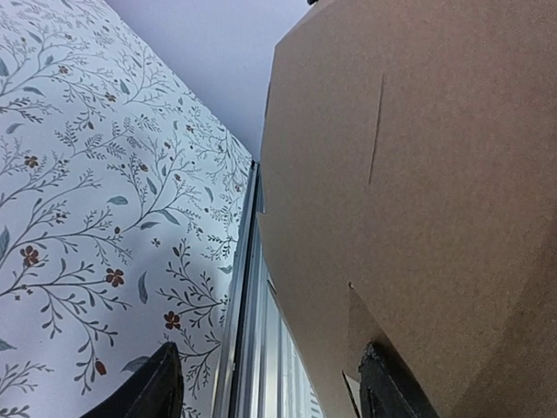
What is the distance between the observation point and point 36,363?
0.135 metres

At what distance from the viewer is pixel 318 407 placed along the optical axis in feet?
1.096

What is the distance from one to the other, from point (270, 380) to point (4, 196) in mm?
306

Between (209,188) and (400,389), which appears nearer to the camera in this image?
(400,389)

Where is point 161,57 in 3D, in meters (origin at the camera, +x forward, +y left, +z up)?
(0.597, 0.256, 0.330)

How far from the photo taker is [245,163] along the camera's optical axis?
62.0 cm

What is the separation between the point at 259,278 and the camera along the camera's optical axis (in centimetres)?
41.8

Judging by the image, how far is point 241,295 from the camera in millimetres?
361

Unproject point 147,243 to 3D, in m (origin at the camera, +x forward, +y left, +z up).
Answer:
(0.281, 0.125, -0.034)

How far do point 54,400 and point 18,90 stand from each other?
27.7 centimetres

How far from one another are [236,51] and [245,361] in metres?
0.586

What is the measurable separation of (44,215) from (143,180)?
0.140 metres

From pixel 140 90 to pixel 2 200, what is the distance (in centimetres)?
31.4

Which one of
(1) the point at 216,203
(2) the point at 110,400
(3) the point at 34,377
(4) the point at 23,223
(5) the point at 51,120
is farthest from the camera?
(1) the point at 216,203

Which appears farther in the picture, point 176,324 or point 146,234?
point 146,234

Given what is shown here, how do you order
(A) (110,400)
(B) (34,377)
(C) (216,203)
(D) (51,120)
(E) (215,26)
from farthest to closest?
(E) (215,26) > (C) (216,203) > (D) (51,120) > (B) (34,377) > (A) (110,400)

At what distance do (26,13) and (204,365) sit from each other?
19.02 inches

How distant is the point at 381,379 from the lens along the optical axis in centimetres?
7.5

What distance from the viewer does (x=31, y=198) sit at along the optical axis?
19.2cm

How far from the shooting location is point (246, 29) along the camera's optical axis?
0.582 m

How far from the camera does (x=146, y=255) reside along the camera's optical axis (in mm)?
271

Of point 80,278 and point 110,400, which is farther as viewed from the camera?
point 80,278

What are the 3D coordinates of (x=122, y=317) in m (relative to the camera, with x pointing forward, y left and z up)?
(0.212, 0.120, -0.084)
